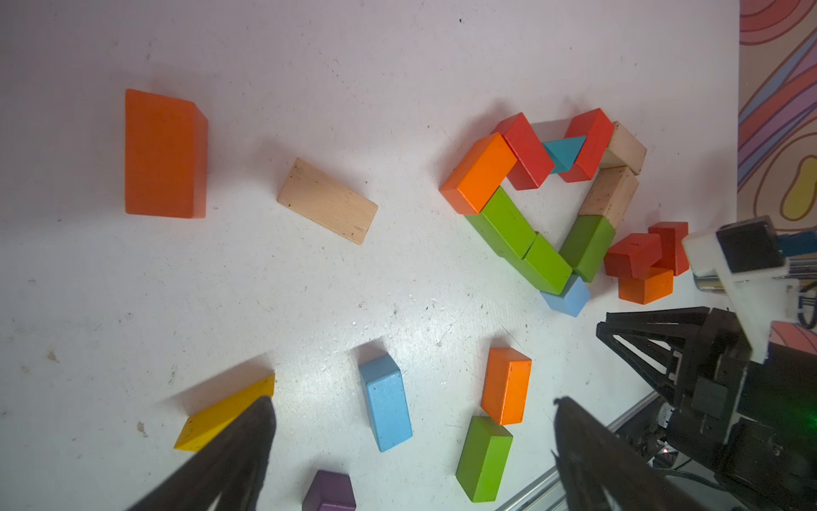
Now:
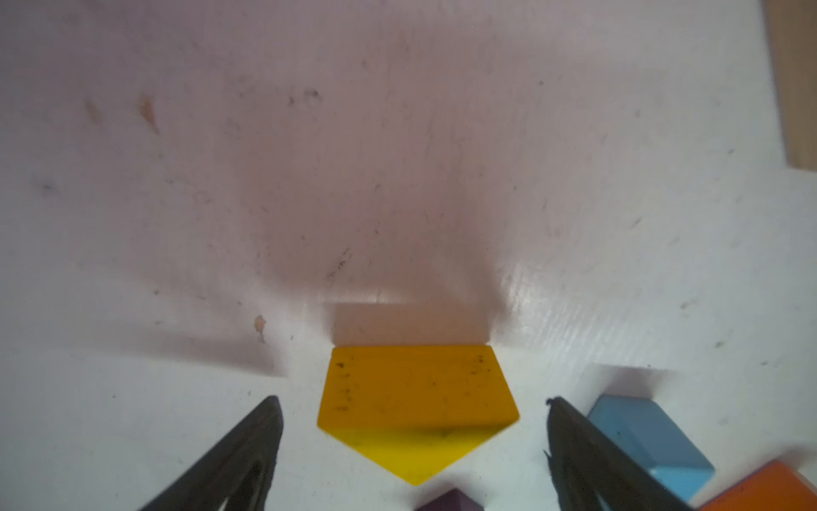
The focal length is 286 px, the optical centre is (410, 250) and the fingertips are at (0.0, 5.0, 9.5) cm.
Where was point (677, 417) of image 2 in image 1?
[406, 354]
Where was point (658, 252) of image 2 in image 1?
[326, 293]
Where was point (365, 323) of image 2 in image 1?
[201, 396]
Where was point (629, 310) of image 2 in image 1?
[335, 320]
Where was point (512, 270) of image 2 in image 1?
[262, 333]
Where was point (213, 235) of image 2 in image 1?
[99, 393]
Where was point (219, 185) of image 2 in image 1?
[96, 369]
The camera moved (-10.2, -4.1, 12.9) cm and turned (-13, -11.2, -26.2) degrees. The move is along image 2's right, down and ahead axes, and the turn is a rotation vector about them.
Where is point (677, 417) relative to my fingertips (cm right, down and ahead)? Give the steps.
Match in image 1: (406, 354)
Lens distortion: small
Corrected for the turn = (406, 354) rotated by (13, 11.2, 26.2) degrees = (430, 288)
Disparity in x = 430 - 677 = -247 px
Pixels from centre = 430 - 410 = 20 px
Depth = (focal length * move right - pixels from centre * move ahead) / disparity = (286 * (-10.2) - 20 * 12.9) / (-247) = (-2917.2 - 258) / (-247) = -3175.2 / (-247) = 12.9 cm
Right of the camera ~ 12.1 cm
Down from the camera ~ 7.1 cm
From the fingertips = (right, down, depth) - fingertips = (12.1, 7.1, 12.9) - (0.0, 5.0, 9.5) = (12.1, 2.1, 3.4) cm
Between the fingers? no
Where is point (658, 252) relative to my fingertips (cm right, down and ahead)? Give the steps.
Match in image 1: (326, 293)
Lens distortion: small
Corrected for the turn = (326, 293) rotated by (13, 11.2, 26.2) degrees = (387, 202)
Disparity in x = 387 - 658 = -271 px
Pixels from centre = 387 - 410 = -23 px
Depth = (focal length * move right - pixels from centre * move ahead) / disparity = (286 * (-10.2) - (-23) * 12.9) / (-271) = (-2917.2 - (-296.7)) / (-271) = -2620.5 / (-271) = 9.7 cm
Right of the camera = (x - centre x) * depth / focal length = (658 - 410) * 9.7 / 286 = 8.4 cm
Down from the camera = (y - centre y) * depth / focal length = (252 - 250) * 9.7 / 286 = 0.1 cm
From the fingertips = (right, down, depth) - fingertips = (8.4, 0.1, 9.7) - (0.0, 5.0, 9.5) = (8.4, -4.9, 0.2) cm
Between the fingers? no
